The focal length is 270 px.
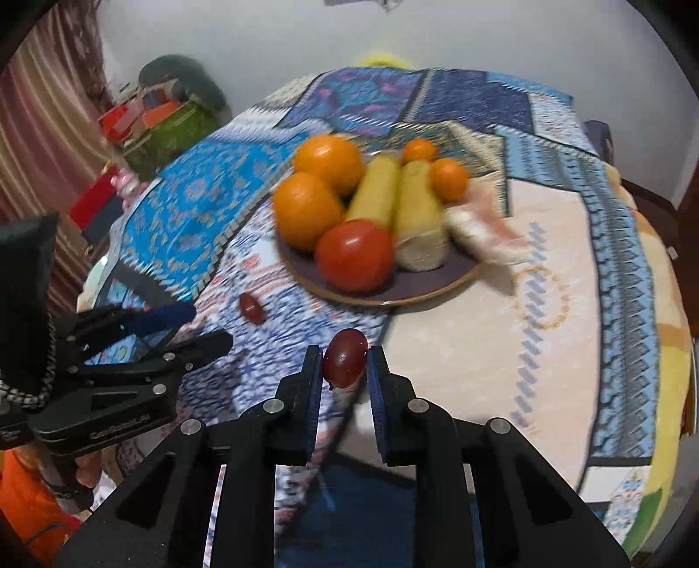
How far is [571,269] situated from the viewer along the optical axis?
0.165m

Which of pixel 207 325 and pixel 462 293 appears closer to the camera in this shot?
pixel 462 293

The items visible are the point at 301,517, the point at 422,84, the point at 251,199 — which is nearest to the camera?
the point at 301,517

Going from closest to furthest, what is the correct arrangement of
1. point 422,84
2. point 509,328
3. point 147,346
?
point 509,328
point 147,346
point 422,84

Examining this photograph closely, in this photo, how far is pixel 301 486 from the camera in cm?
12.3

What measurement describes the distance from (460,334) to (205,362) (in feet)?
0.521

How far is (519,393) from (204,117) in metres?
1.735

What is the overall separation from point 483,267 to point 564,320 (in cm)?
7.8

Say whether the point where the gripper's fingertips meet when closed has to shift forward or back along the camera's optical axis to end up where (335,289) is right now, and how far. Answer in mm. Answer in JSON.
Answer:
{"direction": "forward", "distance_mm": 53}

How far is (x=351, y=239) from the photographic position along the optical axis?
0.161m

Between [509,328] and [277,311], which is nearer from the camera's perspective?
[509,328]

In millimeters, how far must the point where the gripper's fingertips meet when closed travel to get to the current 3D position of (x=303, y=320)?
69

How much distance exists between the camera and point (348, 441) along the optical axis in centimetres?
13.6

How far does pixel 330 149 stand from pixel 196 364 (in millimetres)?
191

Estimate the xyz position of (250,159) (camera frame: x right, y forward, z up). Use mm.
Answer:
(-125, 329, 180)

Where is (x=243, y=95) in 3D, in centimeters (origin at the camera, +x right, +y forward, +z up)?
(-54.7, 114.7, 107.6)

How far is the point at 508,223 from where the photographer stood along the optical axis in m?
0.201

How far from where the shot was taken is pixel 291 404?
79 mm

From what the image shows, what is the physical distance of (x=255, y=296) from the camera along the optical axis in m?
0.213

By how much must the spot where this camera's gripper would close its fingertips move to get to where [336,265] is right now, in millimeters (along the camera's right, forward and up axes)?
(-4, 35, 51)

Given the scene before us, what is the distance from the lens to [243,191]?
1.001 feet

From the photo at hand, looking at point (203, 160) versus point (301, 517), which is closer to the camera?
point (301, 517)

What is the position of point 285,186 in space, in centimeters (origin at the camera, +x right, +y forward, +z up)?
(-4.1, 18.7, 7.6)

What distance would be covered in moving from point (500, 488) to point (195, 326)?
0.233 meters

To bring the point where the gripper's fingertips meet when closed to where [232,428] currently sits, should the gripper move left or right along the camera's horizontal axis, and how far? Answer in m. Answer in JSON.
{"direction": "left", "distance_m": 0.033}

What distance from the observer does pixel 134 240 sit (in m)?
0.281

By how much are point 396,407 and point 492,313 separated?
12.7 cm
